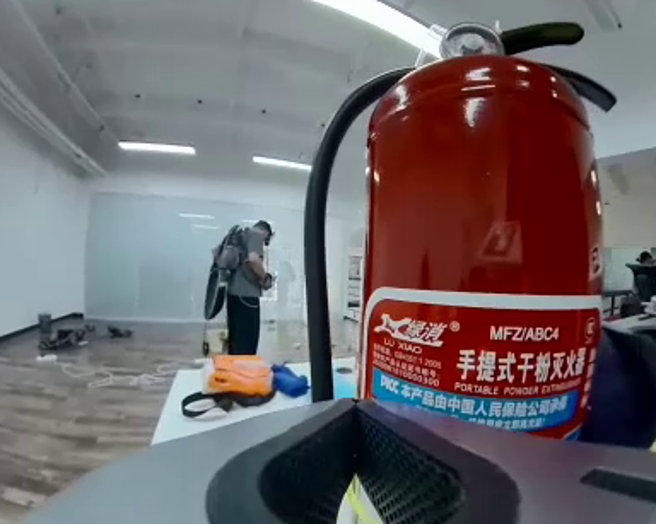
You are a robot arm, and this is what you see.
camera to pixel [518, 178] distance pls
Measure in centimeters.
Around 6.1 centimeters.
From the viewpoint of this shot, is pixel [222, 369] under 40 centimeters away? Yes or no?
no
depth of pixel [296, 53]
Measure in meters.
It's roughly 2.459 meters from the lens.
